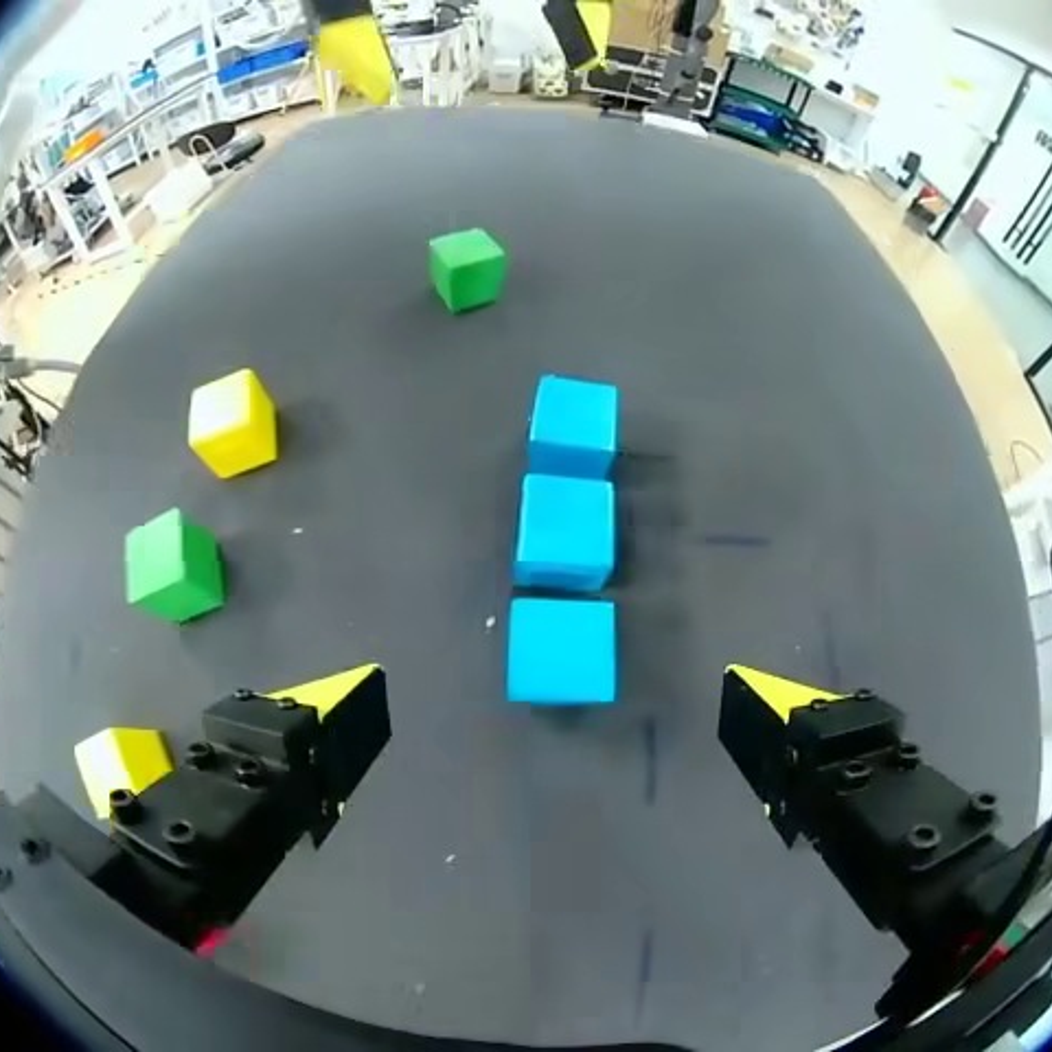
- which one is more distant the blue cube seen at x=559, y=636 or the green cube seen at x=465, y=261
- It's the green cube.
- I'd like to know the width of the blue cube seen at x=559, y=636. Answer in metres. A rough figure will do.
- Probably around 0.03 metres.
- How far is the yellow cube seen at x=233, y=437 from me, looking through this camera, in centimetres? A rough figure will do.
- Somewhere near 15 centimetres.
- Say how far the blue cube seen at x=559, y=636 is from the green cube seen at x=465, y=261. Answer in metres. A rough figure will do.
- Roughly 0.18 metres.
